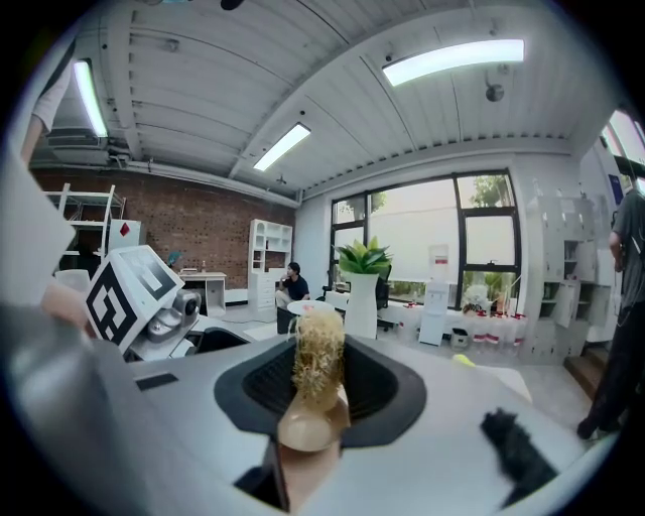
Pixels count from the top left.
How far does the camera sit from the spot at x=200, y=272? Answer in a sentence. It's about 8 feet away.
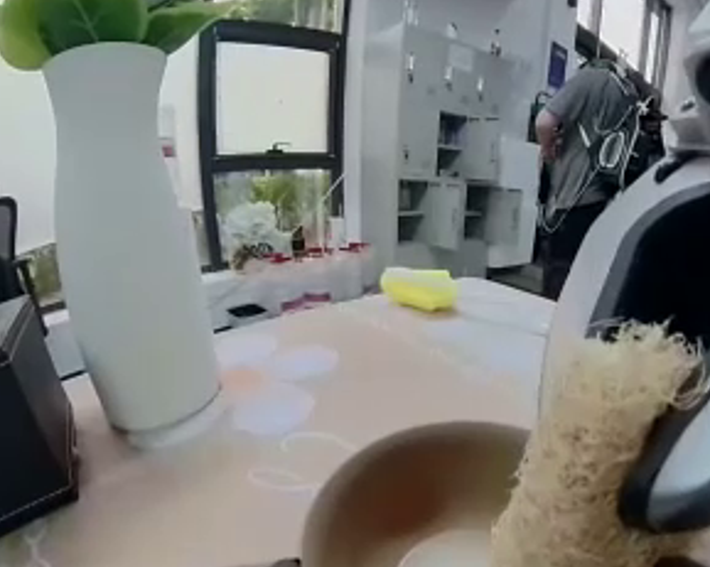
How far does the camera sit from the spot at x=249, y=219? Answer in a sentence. It's about 8 feet away.
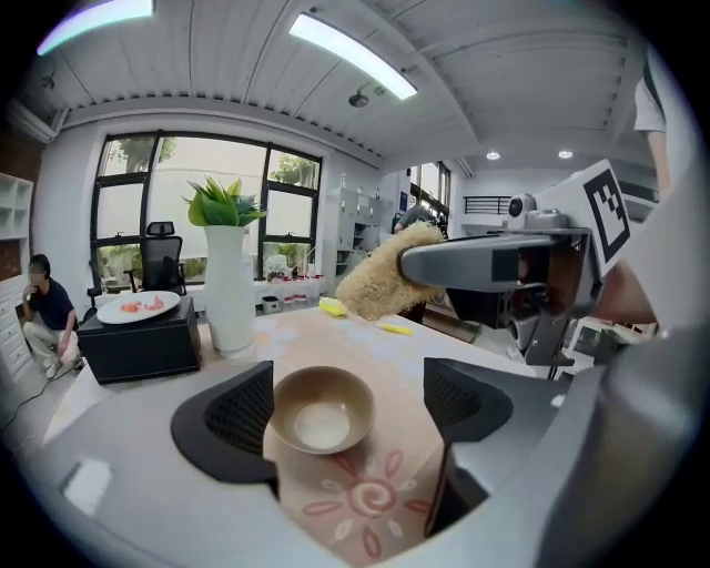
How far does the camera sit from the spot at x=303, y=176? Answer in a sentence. It's about 8 feet away.
